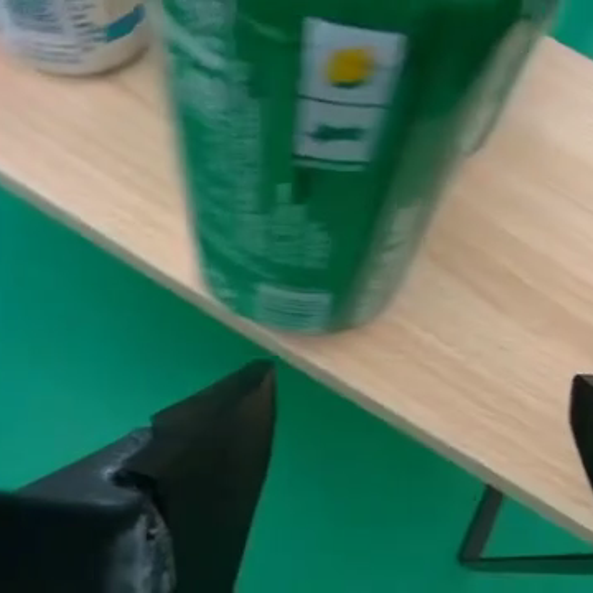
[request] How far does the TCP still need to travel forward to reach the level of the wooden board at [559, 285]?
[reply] Roughly 3.1 in.
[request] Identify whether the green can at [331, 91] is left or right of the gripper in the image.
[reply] I'd say left.
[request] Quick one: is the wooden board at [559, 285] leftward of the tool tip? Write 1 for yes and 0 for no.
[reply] 0
